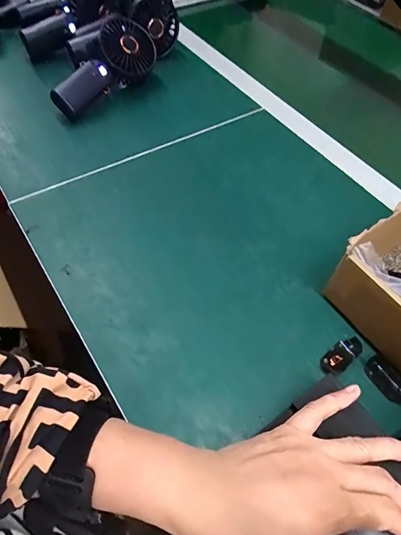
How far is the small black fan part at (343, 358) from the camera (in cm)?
35.9
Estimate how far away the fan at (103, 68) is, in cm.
62.3
